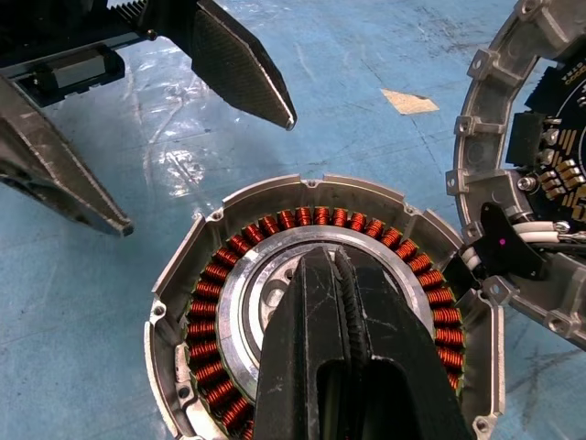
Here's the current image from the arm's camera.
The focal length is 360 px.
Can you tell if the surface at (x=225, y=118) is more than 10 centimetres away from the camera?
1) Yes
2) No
1
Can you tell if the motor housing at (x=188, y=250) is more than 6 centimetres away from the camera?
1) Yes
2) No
1
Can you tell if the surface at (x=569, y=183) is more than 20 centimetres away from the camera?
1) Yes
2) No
2
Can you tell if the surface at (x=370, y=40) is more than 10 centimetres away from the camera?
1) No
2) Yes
2
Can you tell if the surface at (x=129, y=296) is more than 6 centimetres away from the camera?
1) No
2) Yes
2
